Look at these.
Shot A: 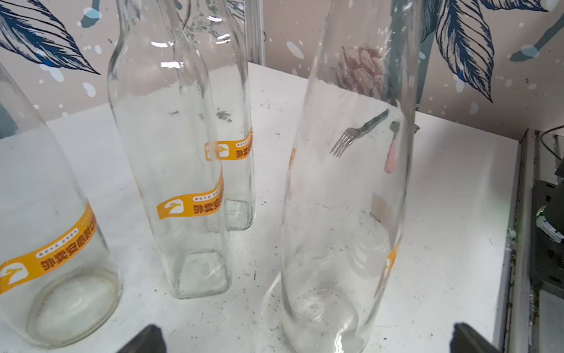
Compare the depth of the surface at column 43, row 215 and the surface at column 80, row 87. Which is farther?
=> the surface at column 80, row 87
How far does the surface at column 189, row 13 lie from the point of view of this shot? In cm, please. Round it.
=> 24 centimeters
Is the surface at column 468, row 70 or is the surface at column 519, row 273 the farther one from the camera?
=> the surface at column 468, row 70
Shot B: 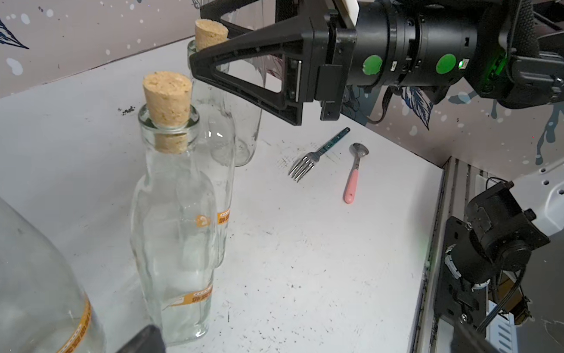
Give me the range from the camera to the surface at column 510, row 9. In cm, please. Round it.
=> 18 centimeters
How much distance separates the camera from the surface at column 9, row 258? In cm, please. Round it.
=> 17 centimeters
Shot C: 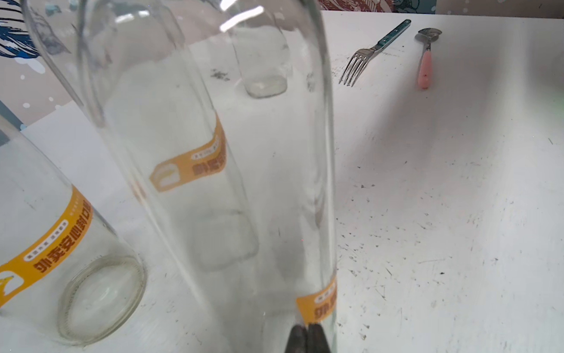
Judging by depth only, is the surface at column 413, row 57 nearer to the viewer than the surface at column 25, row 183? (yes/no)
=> no
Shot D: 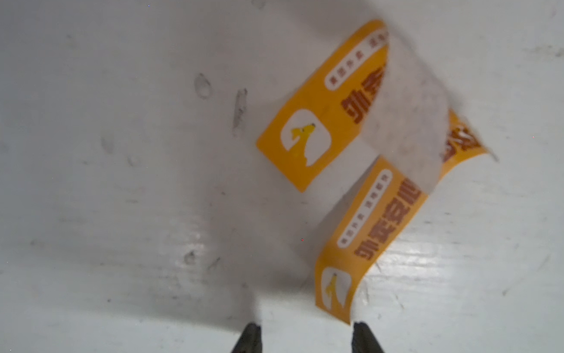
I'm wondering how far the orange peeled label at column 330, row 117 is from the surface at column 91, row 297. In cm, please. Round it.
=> 9 centimeters
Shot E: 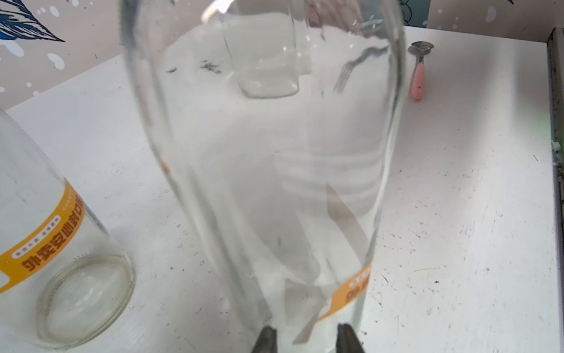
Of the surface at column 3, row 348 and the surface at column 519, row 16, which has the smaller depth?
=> the surface at column 3, row 348
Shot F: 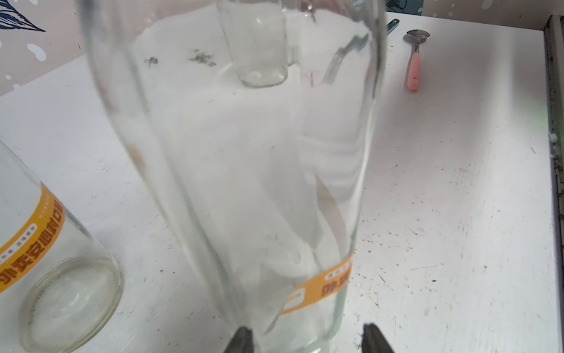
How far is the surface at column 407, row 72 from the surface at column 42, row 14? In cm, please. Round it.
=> 60 centimeters
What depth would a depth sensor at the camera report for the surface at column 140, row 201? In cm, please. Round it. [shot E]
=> 31 centimeters
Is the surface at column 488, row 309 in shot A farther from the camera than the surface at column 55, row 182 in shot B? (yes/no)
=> no
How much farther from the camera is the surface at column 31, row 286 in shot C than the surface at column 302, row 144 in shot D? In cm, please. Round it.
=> 10 centimeters
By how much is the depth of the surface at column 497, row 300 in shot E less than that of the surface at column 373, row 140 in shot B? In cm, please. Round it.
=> 45 centimeters
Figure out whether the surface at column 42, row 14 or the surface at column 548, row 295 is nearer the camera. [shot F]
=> the surface at column 548, row 295
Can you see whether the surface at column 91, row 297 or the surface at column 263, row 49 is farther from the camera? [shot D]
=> the surface at column 91, row 297
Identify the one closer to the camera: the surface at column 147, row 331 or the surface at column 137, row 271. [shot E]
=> the surface at column 147, row 331
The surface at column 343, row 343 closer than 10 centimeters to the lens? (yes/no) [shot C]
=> no
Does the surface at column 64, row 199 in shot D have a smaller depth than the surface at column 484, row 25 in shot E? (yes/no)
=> yes
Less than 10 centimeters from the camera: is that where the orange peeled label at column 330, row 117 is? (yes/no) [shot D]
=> yes
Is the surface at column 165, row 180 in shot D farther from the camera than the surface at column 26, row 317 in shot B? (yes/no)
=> no
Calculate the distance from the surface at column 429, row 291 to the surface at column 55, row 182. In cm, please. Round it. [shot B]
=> 55 centimeters
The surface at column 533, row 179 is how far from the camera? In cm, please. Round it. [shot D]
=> 8 centimeters
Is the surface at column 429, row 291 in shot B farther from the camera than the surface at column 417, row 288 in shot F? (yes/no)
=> yes
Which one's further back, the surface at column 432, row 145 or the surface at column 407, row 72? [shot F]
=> the surface at column 407, row 72
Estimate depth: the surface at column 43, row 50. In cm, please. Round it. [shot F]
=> 53 centimeters
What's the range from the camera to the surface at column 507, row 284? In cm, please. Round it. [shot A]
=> 28 centimeters
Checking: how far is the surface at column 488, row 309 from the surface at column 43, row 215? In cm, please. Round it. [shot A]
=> 36 centimeters
